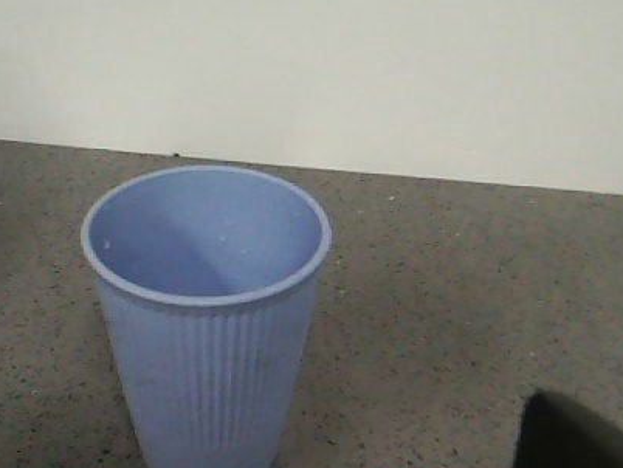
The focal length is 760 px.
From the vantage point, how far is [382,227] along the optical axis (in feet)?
1.470

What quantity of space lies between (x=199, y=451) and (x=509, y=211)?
10.90 inches

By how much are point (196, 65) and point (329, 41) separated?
0.283 ft

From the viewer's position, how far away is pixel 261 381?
0.807 ft

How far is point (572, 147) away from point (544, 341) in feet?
0.508

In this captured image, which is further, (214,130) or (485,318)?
(214,130)

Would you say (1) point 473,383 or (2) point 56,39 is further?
(2) point 56,39

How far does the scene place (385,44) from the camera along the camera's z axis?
452 mm

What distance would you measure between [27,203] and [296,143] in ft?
0.574

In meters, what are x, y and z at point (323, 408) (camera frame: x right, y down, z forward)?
(0.005, 0.075, 0.327)

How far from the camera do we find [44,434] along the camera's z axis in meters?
0.304

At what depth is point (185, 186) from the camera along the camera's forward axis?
0.280 metres

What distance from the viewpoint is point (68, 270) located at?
15.66 inches

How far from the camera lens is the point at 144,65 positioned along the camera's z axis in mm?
479

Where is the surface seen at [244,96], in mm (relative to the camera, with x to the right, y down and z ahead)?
(-43, -88, 486)

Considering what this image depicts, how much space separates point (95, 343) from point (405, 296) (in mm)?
158

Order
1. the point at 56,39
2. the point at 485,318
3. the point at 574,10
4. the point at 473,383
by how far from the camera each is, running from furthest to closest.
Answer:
the point at 56,39 → the point at 574,10 → the point at 485,318 → the point at 473,383

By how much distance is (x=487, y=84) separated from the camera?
46.1 cm

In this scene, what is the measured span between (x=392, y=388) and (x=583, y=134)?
22.4cm

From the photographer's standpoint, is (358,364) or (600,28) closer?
(358,364)

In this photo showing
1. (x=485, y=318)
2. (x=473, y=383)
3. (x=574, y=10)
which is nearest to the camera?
(x=473, y=383)

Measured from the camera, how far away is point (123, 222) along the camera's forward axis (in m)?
0.265

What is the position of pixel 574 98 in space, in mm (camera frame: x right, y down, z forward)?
(152, -79, 462)
